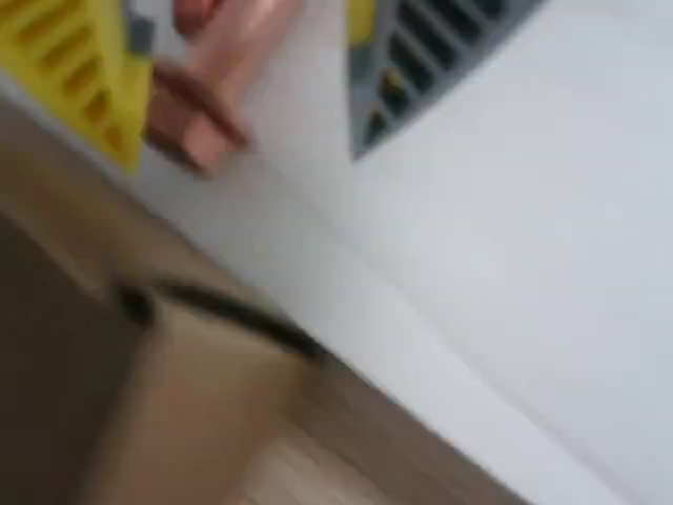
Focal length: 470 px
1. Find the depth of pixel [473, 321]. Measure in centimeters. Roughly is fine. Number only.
18
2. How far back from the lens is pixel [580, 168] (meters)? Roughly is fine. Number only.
0.18
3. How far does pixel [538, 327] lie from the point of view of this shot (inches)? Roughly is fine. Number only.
7
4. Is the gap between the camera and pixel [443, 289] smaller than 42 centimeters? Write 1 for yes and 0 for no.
1
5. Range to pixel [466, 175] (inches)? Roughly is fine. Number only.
7
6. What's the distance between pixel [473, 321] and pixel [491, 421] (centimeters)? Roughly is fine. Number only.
4
